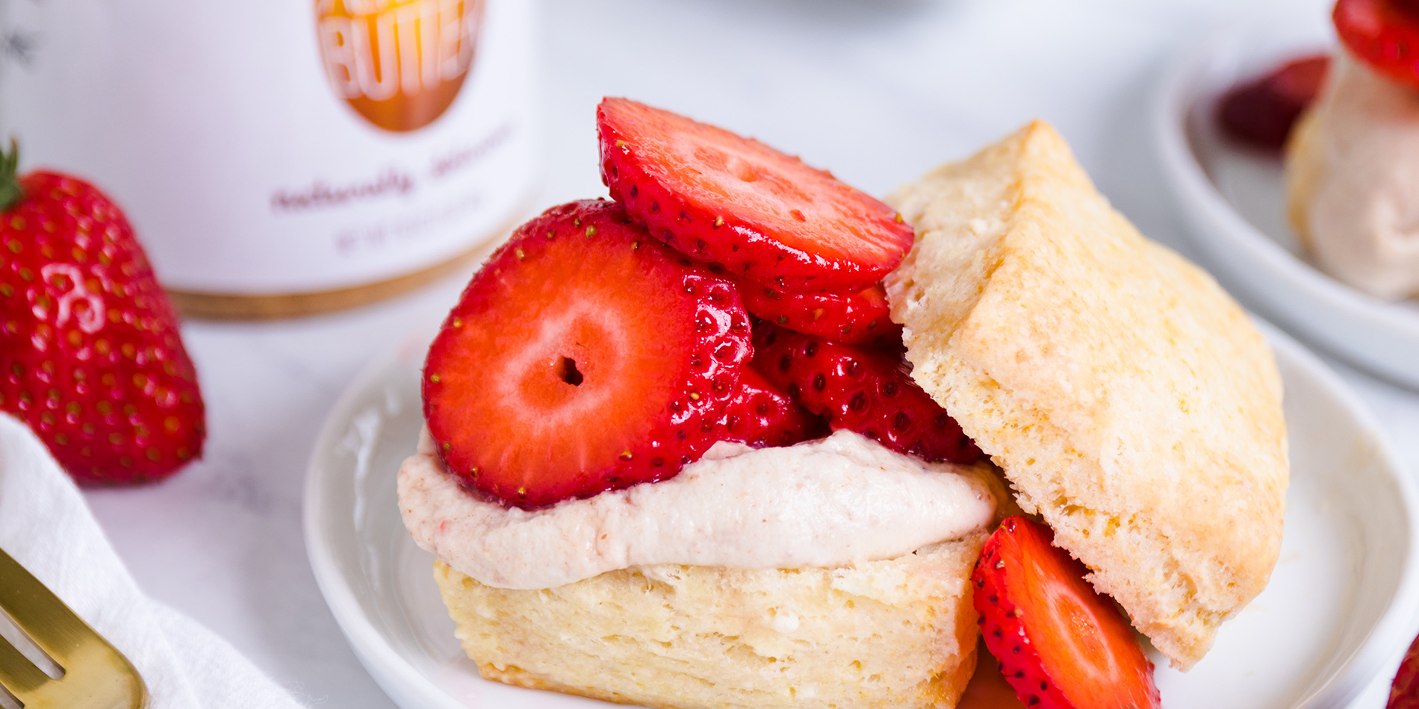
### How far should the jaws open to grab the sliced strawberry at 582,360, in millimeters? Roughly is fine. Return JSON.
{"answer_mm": 37}

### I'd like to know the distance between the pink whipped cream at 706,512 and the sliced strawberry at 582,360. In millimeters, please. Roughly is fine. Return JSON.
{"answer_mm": 22}

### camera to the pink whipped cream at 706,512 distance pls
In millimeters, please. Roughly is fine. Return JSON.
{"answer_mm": 193}

